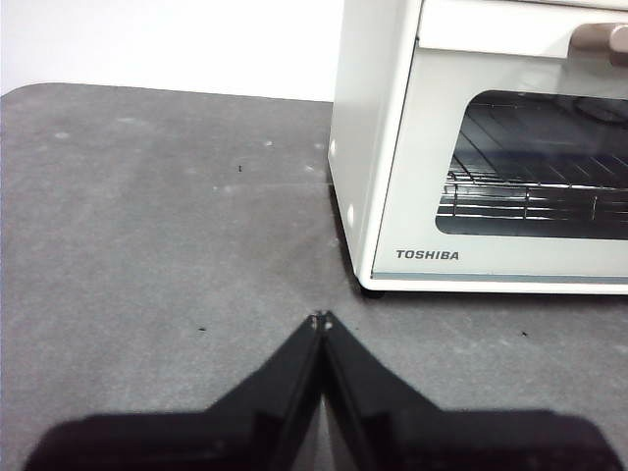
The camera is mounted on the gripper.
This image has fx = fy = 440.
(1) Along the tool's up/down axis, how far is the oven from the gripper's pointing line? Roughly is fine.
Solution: 33mm up.
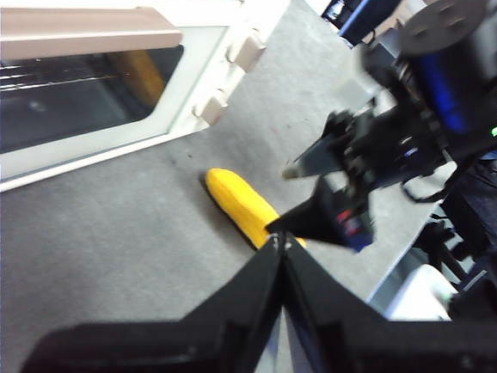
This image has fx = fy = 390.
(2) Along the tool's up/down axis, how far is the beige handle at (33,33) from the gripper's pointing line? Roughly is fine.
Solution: 66mm up.
